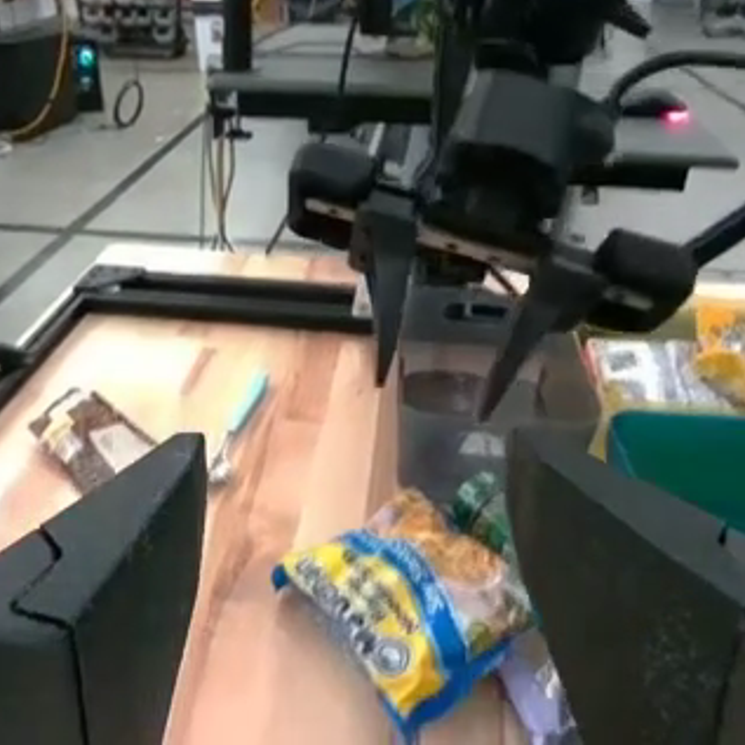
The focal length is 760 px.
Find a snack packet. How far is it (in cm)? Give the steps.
Position in the image: (412, 591)
Edges: (352, 531), (480, 679)
Apparent span = √((480 - 352)² + (679 - 531)²) = 196 px
Physical span ≈ 11.0 cm
Depth = focal length × physical span / apparent span = 760 × 11.0 / 196 = 42.7 cm
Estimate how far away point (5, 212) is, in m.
3.401
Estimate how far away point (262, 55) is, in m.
1.286
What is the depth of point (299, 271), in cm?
86.1
